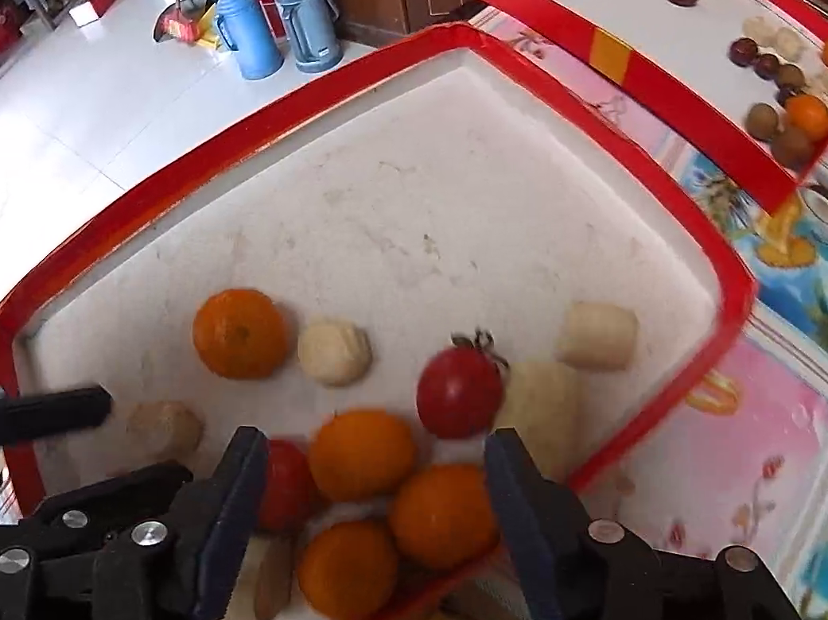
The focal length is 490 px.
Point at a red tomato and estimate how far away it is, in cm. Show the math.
Pixel: (460, 387)
Edge pixels: (458, 438), (461, 335)
Size in pixels = √((461 − 458)² + (438 − 335)²) = 103 px
True size ≈ 3.5 cm
Distance = focal length × true size / size in pixels = 490 × 3.5 / 103 = 16.7 cm
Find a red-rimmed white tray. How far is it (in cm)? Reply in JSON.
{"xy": [433, 189], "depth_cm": 21.9}
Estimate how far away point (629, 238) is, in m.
0.197
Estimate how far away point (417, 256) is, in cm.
20.6
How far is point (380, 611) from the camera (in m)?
0.135
